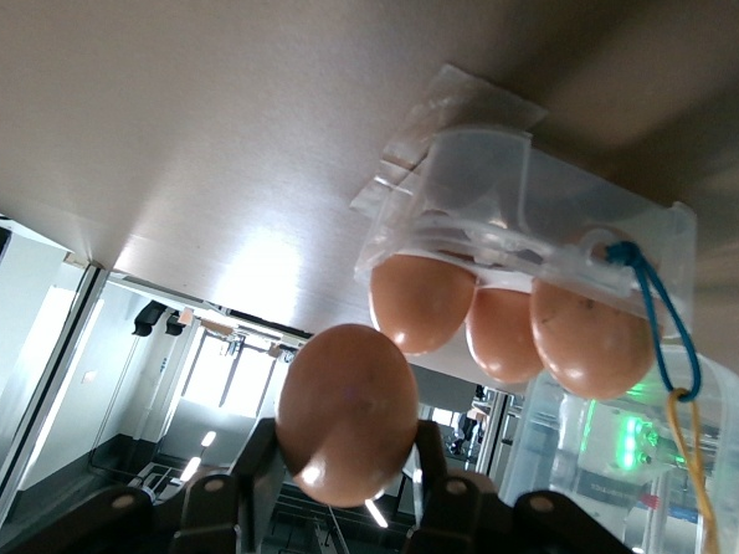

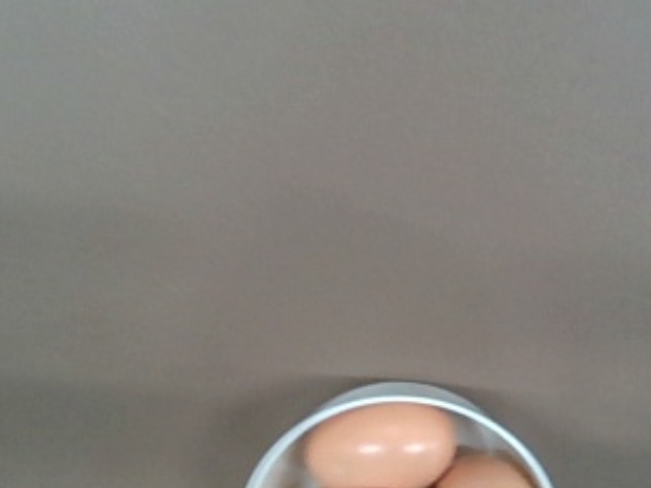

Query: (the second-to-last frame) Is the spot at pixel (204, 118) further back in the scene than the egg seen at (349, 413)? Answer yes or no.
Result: Yes.
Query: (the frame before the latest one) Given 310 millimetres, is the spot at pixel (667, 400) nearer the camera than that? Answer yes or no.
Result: Yes.
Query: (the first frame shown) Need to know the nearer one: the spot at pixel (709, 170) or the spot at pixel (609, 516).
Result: The spot at pixel (709, 170).
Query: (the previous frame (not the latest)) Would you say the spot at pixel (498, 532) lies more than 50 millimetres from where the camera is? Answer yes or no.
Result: Yes.
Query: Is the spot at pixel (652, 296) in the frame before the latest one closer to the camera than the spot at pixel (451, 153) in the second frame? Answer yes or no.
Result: Yes.
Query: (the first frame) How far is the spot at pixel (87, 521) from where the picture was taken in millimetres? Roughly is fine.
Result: 104 millimetres.
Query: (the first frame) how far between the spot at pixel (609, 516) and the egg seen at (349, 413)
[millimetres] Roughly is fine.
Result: 147 millimetres.
